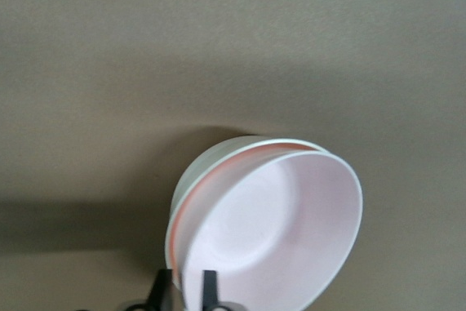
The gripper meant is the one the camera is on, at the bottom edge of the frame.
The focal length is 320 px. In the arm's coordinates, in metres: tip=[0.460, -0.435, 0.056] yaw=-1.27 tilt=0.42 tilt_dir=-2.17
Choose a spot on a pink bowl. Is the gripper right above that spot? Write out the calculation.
Pink bowl: pixel (270, 228)
Spot straight below the gripper: (185, 295)
Gap right in the image ≈ 0.068 m
Gap up in the image ≈ 0.004 m
Image right, in the arm's axes = (cos(yaw), sin(yaw)) = (cos(-1.27), sin(-1.27)) = (0.296, -0.955)
Image up, in the arm's axes = (-sin(yaw), cos(yaw)) = (0.955, 0.296)
Move = gap right * image right + gap up * image up = 0.068 * (0.296, -0.955) + 0.004 * (0.955, 0.296) = (0.024, -0.064) m
Target = tip + move = (0.460, -0.435) + (0.024, -0.064) = (0.484, -0.499) m
Distance to move = sqrt(0.024^2 + (-0.064)^2) = 0.068 m
Lined up (within 0.02 m)? 0.068 >= 0.02, so no
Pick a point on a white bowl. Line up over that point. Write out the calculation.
White bowl: pixel (195, 178)
Spot straight below the gripper: (185, 295)
Gap right in the image ≈ 0.012 m
Gap up in the image ≈ 0.057 m
Image right, in the arm's axes = (cos(yaw), sin(yaw)) = (cos(-1.27), sin(-1.27)) = (0.296, -0.955)
Image up, in the arm's axes = (-sin(yaw), cos(yaw)) = (0.955, 0.296)
Move = gap right * image right + gap up * image up = 0.012 * (0.296, -0.955) + 0.057 * (0.955, 0.296) = (0.058, 0.005) m
Target = tip + move = (0.460, -0.435) + (0.058, 0.005) = (0.518, -0.430) m
Distance to move = sqrt(0.058^2 + 0.005^2) = 0.058 m
Lined up to begin with (within 0.02 m)? 0.058 >= 0.02, so no
